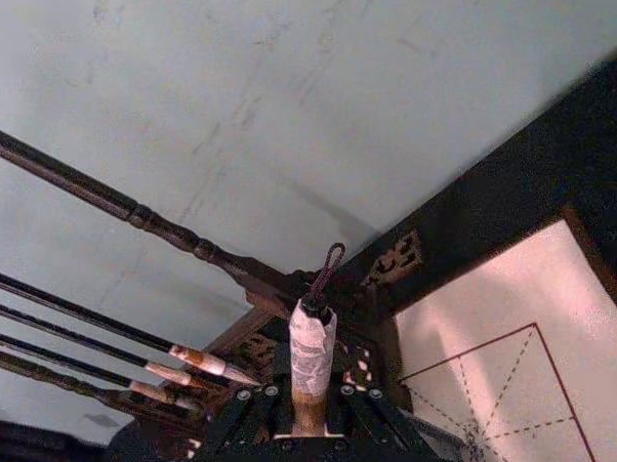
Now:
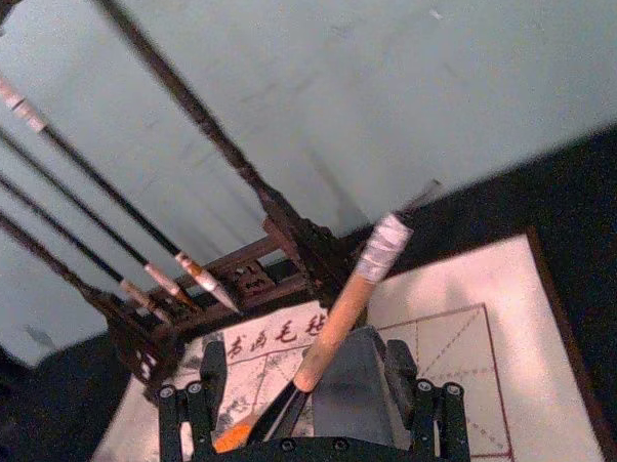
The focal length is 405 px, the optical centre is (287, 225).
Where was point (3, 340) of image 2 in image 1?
[75, 431]
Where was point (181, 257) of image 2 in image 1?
[176, 351]
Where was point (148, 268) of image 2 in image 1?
[148, 368]
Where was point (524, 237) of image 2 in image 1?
[561, 221]
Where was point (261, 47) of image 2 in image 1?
[189, 92]
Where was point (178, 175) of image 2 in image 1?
[163, 244]
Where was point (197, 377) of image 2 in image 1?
hidden
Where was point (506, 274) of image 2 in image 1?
[552, 275]
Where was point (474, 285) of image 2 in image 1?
[516, 297]
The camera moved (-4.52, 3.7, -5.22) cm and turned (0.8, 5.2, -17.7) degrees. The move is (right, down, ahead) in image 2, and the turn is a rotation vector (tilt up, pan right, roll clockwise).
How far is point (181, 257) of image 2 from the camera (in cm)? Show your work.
In image 1: (176, 351)
Lens distortion: small
Corrected for the turn = (176, 351) rotated by (-0.8, -5.2, 17.7) degrees = (100, 314)
Shift in x = 100 - 181 = -81 px
Pixels from centre = 100 - 287 = -187 px
Depth = (focal length * move right - pixels from centre * move ahead) / shift = (405 * (-4.52) - (-187) * (-5.22)) / (-81) = (-1830.6 - 976.14) / (-81) = -2806.74 / (-81) = 34.7 cm
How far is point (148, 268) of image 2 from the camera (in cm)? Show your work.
In image 1: (148, 368)
Lens distortion: small
Corrected for the turn = (148, 368) rotated by (-0.8, -5.2, 17.7) degrees = (65, 323)
Shift in x = 65 - 148 = -83 px
Pixels from centre = 65 - 287 = -222 px
Depth = (focal length * move right - pixels from centre * move ahead) / shift = (405 * (-4.52) - (-222) * (-5.22)) / (-83) = (-1830.6 - 1158.84) / (-83) = -2989.44 / (-83) = 36.0 cm
